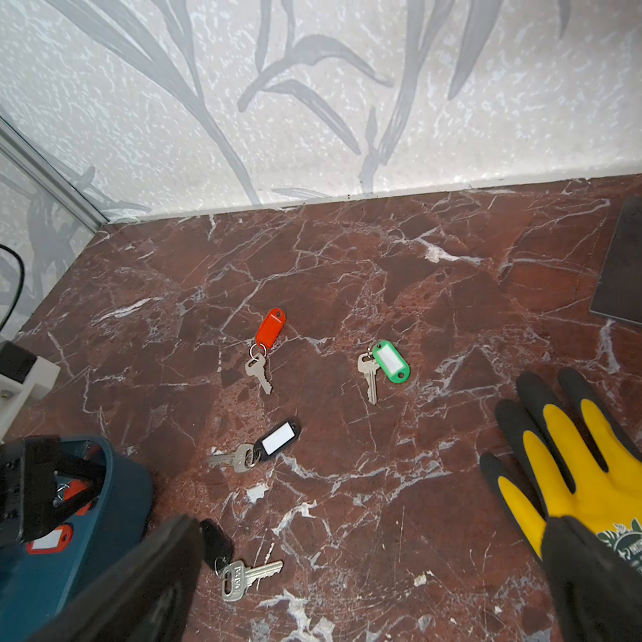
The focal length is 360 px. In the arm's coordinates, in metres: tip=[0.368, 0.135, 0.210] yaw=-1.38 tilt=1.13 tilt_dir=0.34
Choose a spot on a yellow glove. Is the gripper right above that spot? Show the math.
Yellow glove: pixel (601, 487)
Spot straight below the gripper: (460, 581)
Offset right in the image: about 0.098 m
Offset up in the image: about 0.045 m
Image right, in the arm's axes = (cos(yaw), sin(yaw)) = (cos(-1.38), sin(-1.38)) = (0.190, -0.982)
Image up, in the arm's axes = (-sin(yaw), cos(yaw)) = (0.982, 0.190)
Move = offset right * image right + offset up * image up = 0.098 * (0.190, -0.982) + 0.045 * (0.982, 0.190) = (0.063, -0.088) m
New position = tip + move = (0.368, 0.135) + (0.063, -0.088) = (0.431, 0.047) m
Length of the move = sqrt(0.063^2 + (-0.088)^2) = 0.108 m
Lined up (within 0.02 m)? 0.108 >= 0.02, so no
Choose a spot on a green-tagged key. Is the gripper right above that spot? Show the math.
Green-tagged key: pixel (387, 357)
Spot straight below the gripper: (460, 581)
Offset right in the image: about -0.046 m
Offset up in the image: about 0.173 m
Image right, in the arm's axes = (cos(yaw), sin(yaw)) = (cos(-1.38), sin(-1.38)) = (0.190, -0.982)
Image up, in the arm's axes = (-sin(yaw), cos(yaw)) = (0.982, 0.190)
Move = offset right * image right + offset up * image up = -0.046 * (0.190, -0.982) + 0.173 * (0.982, 0.190) = (0.161, 0.078) m
New position = tip + move = (0.368, 0.135) + (0.161, 0.078) = (0.529, 0.213) m
Length of the move = sqrt(0.161^2 + 0.078^2) = 0.179 m
Lined up (within 0.02 m)? 0.179 >= 0.02, so no
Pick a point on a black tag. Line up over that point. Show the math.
Black tag: pixel (283, 433)
Spot straight below the gripper: (460, 581)
Offset right in the image: about -0.151 m
Offset up in the image: about 0.112 m
Image right, in the arm's axes = (cos(yaw), sin(yaw)) = (cos(-1.38), sin(-1.38)) = (0.190, -0.982)
Image up, in the arm's axes = (-sin(yaw), cos(yaw)) = (0.982, 0.190)
Move = offset right * image right + offset up * image up = -0.151 * (0.190, -0.982) + 0.112 * (0.982, 0.190) = (0.081, 0.170) m
New position = tip + move = (0.368, 0.135) + (0.081, 0.170) = (0.449, 0.305) m
Length of the move = sqrt(0.081^2 + 0.170^2) = 0.188 m
Lined up before moving (within 0.02 m)? 0.188 >= 0.02, so no
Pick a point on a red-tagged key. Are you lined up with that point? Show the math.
Red-tagged key: pixel (273, 324)
Spot straight below the gripper: (460, 581)
Offset right in the image: about -0.178 m
Offset up in the image: about 0.232 m
Image right, in the arm's axes = (cos(yaw), sin(yaw)) = (cos(-1.38), sin(-1.38)) = (0.190, -0.982)
Image up, in the arm's axes = (-sin(yaw), cos(yaw)) = (0.982, 0.190)
Move = offset right * image right + offset up * image up = -0.178 * (0.190, -0.982) + 0.232 * (0.982, 0.190) = (0.194, 0.219) m
New position = tip + move = (0.368, 0.135) + (0.194, 0.219) = (0.562, 0.354) m
Length of the move = sqrt(0.194^2 + 0.219^2) = 0.293 m
Lined up (within 0.02 m)? 0.293 >= 0.02, so no
